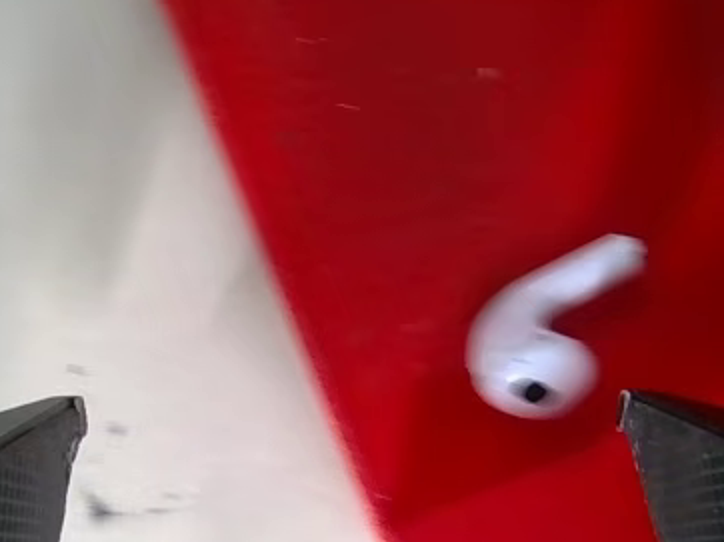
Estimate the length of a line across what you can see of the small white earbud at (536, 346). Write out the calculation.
True size ≈ 3.2 cm
Endpoints: (509, 413), (576, 251)
Size in pixels = sqrt((576 - 509)^2 + (413 - 251)^2) = 175 px
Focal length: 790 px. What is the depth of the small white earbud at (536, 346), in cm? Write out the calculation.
Distance = focal length * true size / size in pixels = 790 * 3.2 / 175 = 14.4 cm
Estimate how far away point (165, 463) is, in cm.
15.1
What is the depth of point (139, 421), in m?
0.149
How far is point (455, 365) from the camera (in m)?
0.148
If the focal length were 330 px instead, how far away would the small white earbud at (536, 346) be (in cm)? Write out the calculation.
Distance = focal length * true size / size in pixels = 330 * 3.2 / 175 = 6.0 cm
